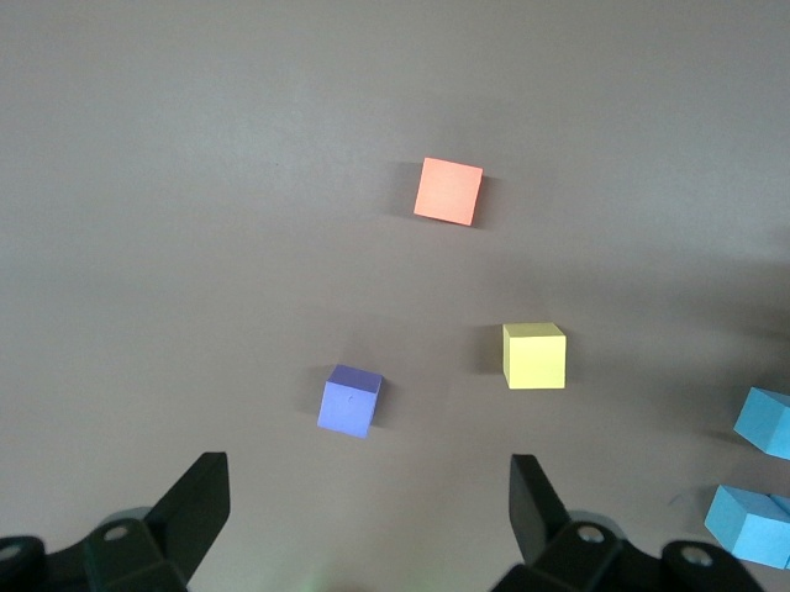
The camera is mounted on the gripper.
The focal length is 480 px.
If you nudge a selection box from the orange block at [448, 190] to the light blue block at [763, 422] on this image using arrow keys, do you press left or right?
right
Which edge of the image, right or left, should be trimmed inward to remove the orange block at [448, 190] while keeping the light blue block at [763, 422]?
left
